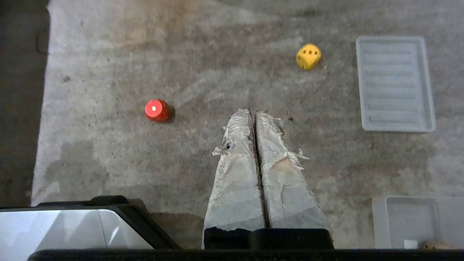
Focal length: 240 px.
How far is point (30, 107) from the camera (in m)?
0.705
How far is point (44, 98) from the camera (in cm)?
70.7
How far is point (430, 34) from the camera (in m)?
0.666
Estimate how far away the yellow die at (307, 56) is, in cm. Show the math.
Physical span ≈ 6.6 cm
Opposite edges: (299, 65), (317, 47)
Apparent span = sqrt((317 - 299)^2 + (65 - 47)^2) = 25 px
Depth = focal length * physical span / apparent span = 240 * 6.6 / 25 = 63.4 cm
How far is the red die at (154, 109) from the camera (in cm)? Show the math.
Physical span ≈ 6.7 cm
Opposite edges: (144, 109), (170, 111)
Apparent span = sqrt((170 - 144)^2 + (111 - 109)^2) = 26 px
Depth = focal length * physical span / apparent span = 240 * 6.7 / 26 = 61.8 cm
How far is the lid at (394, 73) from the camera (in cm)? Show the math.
Physical span ≈ 27.5 cm
Opposite edges: (391, 36), (399, 131)
Apparent span = sqrt((399 - 391)^2 + (131 - 36)^2) = 95 px
Depth = focal length * physical span / apparent span = 240 * 27.5 / 95 = 69.5 cm
